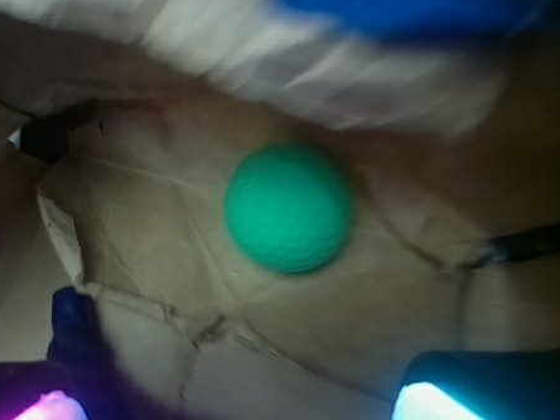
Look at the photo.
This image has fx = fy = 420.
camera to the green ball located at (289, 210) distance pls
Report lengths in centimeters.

About 12.1 centimeters.

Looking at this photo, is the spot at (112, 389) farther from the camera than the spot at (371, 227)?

No.

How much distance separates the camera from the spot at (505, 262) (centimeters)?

About 12.9 centimeters.

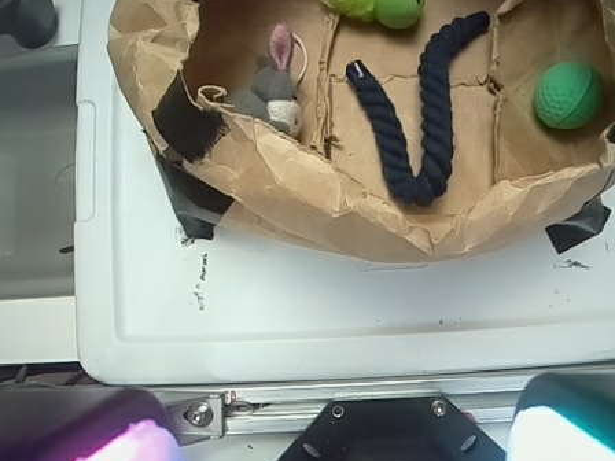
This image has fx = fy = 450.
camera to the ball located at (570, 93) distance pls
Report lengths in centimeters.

About 25.3 centimeters.

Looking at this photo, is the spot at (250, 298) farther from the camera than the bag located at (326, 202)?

Yes.

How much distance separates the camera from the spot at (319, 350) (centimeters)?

About 27.3 centimeters.

